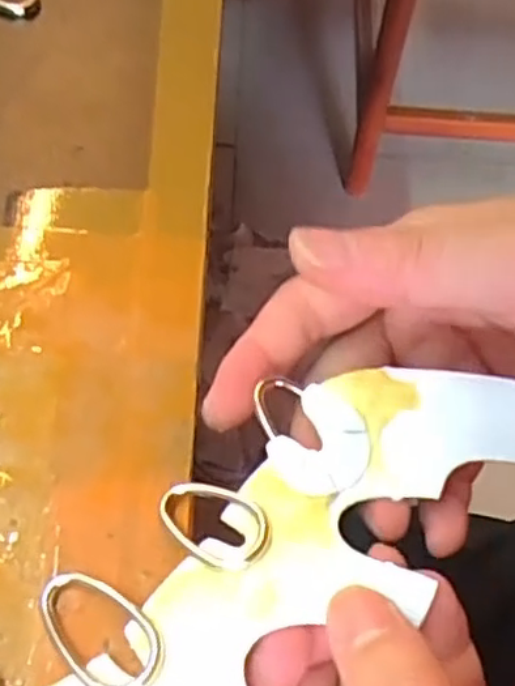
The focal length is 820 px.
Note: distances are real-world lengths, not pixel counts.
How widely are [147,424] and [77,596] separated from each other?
1.89 inches

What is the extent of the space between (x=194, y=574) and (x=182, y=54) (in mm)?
176

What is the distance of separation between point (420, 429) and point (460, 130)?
3.198 ft

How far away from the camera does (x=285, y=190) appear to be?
119.6cm

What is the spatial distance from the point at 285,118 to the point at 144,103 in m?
0.939

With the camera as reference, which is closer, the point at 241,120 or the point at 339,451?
the point at 339,451

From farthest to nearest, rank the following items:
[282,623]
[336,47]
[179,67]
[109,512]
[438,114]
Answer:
[336,47] → [438,114] → [179,67] → [109,512] → [282,623]

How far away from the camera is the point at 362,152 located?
1207mm

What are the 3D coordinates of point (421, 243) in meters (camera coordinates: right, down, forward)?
(0.038, -0.023, 0.193)

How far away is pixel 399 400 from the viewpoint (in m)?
0.216

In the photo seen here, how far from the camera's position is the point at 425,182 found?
1237mm

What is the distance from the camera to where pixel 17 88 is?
27.0 centimetres

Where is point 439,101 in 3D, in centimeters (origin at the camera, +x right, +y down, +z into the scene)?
(31.4, -41.1, 145.6)

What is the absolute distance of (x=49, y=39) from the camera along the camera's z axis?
28.3cm

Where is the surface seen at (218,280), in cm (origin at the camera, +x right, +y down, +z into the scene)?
(-3.9, -6.3, 84.9)

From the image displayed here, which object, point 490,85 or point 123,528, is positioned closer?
point 123,528

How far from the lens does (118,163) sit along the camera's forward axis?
25.8cm

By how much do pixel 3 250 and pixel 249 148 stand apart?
3.187ft

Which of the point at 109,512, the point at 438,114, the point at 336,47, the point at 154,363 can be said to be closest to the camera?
the point at 109,512

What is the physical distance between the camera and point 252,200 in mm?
1194

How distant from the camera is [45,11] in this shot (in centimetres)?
29.1
